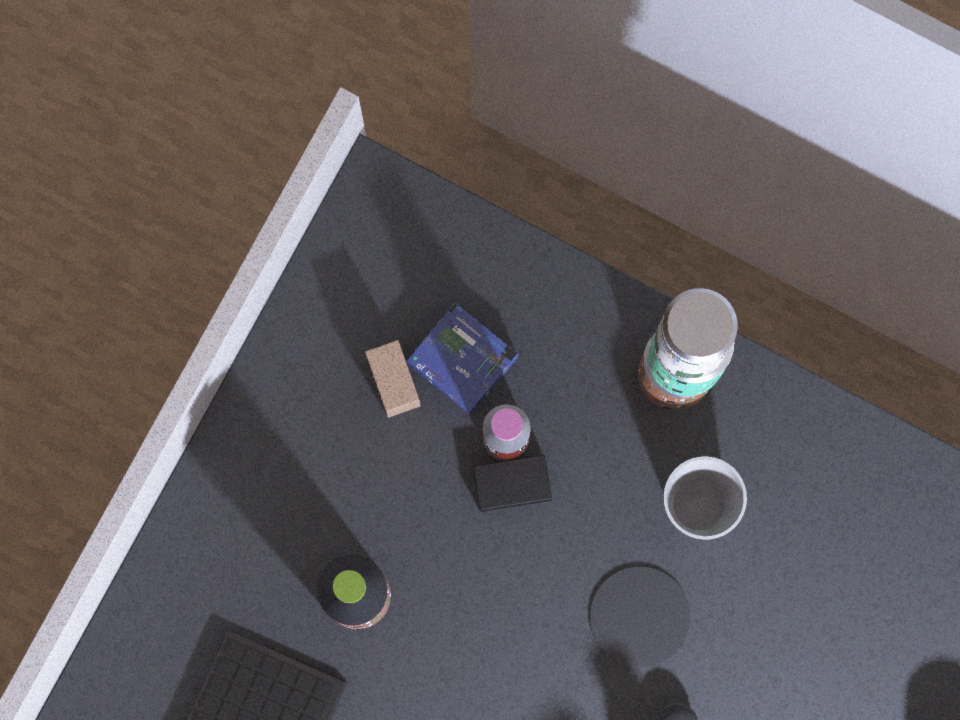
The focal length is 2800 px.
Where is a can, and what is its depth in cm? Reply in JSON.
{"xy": [695, 333], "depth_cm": 247.2}
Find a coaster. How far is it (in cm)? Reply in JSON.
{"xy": [640, 616], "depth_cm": 277.5}
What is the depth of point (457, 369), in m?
2.79
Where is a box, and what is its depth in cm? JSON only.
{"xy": [512, 483], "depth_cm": 277.2}
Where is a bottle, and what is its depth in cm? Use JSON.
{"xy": [506, 432], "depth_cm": 268.0}
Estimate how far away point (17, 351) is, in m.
3.76
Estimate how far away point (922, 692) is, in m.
2.77
